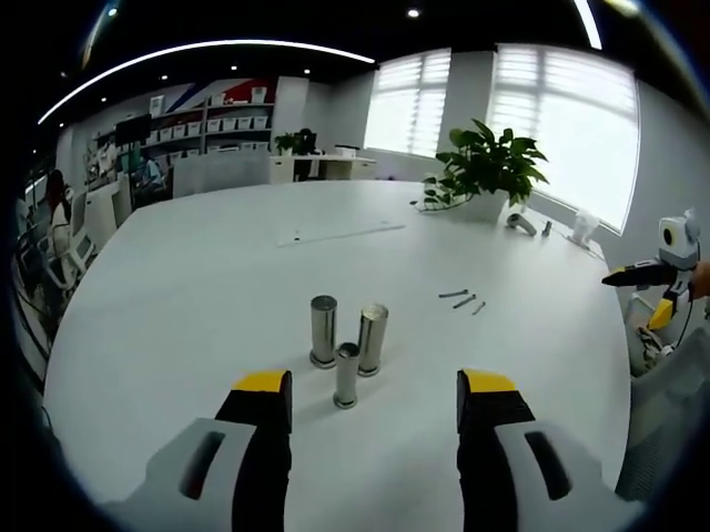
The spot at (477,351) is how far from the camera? Roughly 22.2 centimetres from the viewpoint.
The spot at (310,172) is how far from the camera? Roughly 384.7 centimetres from the viewpoint.
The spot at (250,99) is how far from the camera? Roughly 339.9 centimetres from the viewpoint.
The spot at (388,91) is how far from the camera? Roughly 310.9 centimetres from the viewpoint.
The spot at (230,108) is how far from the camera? Roughly 318.9 centimetres from the viewpoint.
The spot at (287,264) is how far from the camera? Roughly 32.9 centimetres from the viewpoint.
